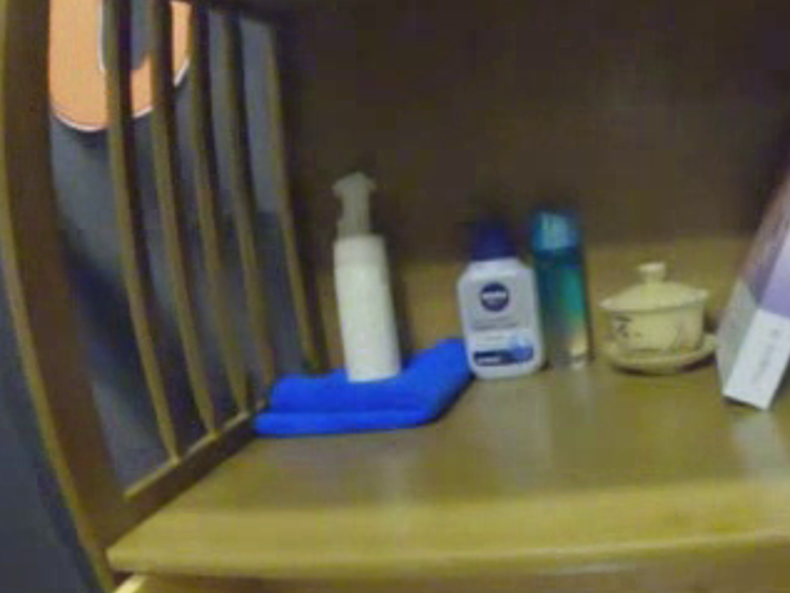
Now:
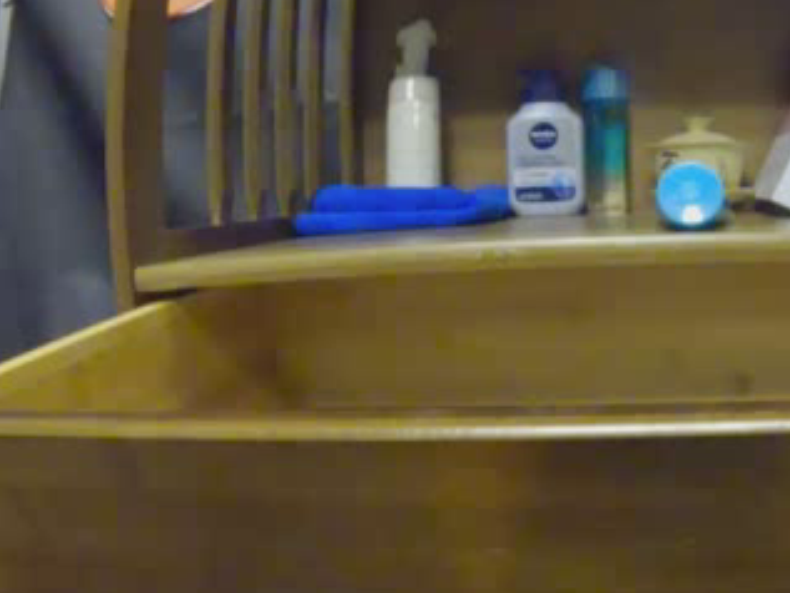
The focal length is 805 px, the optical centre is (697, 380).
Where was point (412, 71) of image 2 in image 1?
[354, 227]
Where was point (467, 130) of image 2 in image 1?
[419, 283]
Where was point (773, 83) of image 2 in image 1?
[732, 212]
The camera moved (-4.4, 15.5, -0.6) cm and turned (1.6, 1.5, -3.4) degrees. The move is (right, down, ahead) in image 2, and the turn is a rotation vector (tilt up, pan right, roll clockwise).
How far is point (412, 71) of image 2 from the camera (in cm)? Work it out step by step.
In image 1: (354, 227)
Lens distortion: too large to triangulate
Depth ≈ 60.3 cm
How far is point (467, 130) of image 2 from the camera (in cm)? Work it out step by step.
In image 1: (419, 283)
Lens distortion: too large to triangulate
Depth ≈ 65.3 cm
